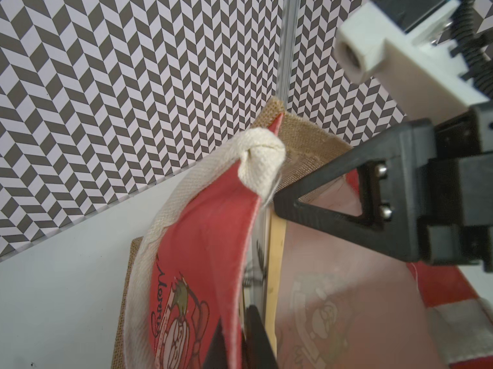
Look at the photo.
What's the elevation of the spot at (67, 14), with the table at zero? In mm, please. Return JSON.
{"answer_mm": 329}

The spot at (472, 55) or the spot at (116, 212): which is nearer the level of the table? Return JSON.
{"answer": "spot at (116, 212)"}

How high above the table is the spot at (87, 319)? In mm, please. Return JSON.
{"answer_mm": 0}

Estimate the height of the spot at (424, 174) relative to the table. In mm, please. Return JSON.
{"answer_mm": 274}

